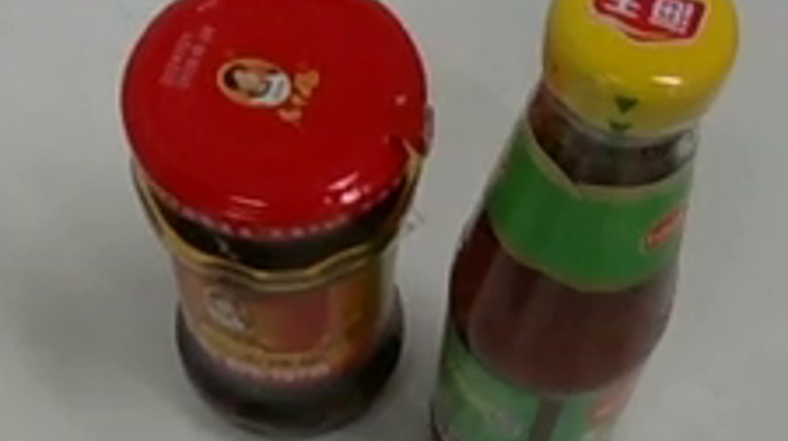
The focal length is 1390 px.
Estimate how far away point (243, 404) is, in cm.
38.5
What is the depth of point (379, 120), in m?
0.29
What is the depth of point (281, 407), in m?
0.38
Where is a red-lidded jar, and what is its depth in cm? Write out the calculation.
Position in the image: (278, 85)
Endpoints: (145, 201), (411, 201)
Size in pixels = 411 - 145 = 266 px
Physical size ~ 5.7 cm
Distance from the camera = focal length * physical size / size in pixels = 1390 * 5.7 / 266 = 29.8 cm
